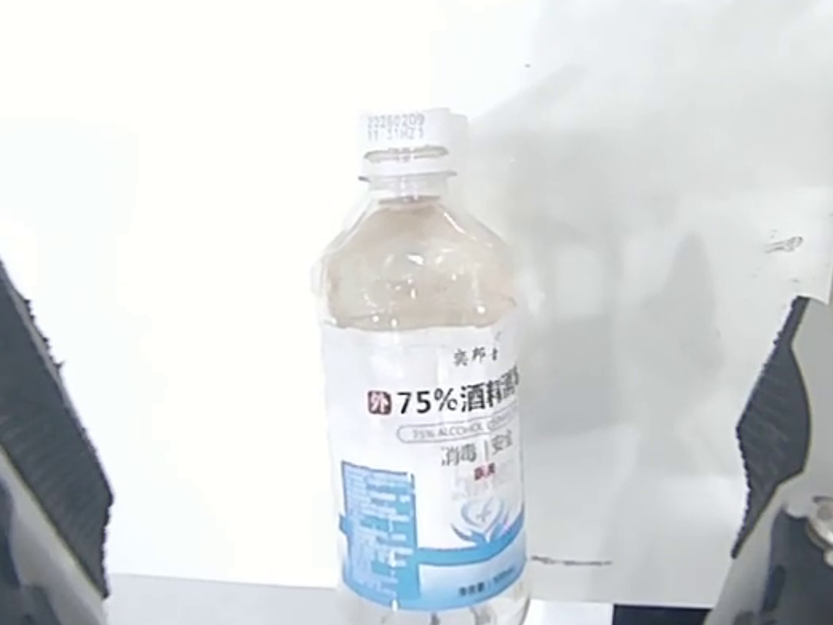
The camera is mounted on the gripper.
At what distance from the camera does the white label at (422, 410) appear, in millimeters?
The white label at (422, 410) sits about 215 mm away.

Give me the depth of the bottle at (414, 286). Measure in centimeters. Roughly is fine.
21 cm.

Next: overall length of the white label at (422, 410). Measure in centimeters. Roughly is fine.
My estimate is 8 cm.

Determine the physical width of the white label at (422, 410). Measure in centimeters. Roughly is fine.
Looks like 6 cm.

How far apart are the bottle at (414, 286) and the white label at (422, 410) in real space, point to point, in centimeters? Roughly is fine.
Approximately 3 cm.

